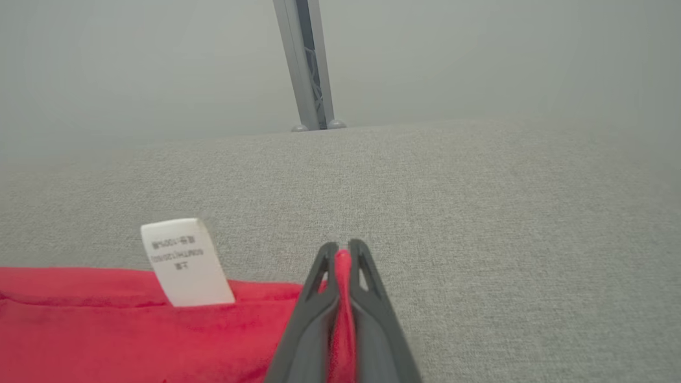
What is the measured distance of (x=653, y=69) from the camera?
1.838 feet

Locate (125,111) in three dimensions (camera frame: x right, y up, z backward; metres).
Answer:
(-0.460, 0.171, -0.674)

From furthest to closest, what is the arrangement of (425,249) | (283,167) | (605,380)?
(283,167) > (425,249) > (605,380)

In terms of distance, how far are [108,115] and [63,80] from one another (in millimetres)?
101

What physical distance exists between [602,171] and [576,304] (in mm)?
150

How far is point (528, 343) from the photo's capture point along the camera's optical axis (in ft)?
0.523

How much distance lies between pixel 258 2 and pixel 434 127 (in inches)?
15.68

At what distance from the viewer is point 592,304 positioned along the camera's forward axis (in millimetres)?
173

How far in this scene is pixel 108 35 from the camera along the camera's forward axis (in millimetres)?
580

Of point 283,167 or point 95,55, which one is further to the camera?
point 95,55

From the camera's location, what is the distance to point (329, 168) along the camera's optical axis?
300 mm

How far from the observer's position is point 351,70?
0.616m

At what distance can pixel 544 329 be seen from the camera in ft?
0.540

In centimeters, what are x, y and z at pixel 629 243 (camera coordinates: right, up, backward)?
(18.6, -3.4, -20.2)

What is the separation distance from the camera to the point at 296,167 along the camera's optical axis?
0.306m

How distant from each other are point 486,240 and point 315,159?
173 mm

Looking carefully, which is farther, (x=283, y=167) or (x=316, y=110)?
(x=316, y=110)

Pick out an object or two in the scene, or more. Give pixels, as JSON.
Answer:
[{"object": "label", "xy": [183, 258]}]
